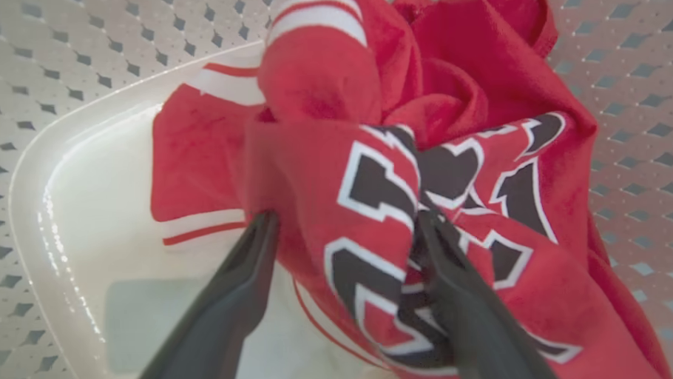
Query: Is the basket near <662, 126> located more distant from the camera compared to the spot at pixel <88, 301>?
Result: No.
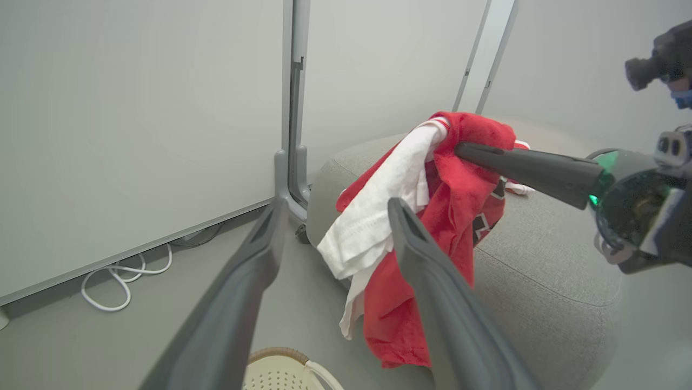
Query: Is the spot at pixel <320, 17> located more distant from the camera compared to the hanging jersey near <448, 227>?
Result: Yes.
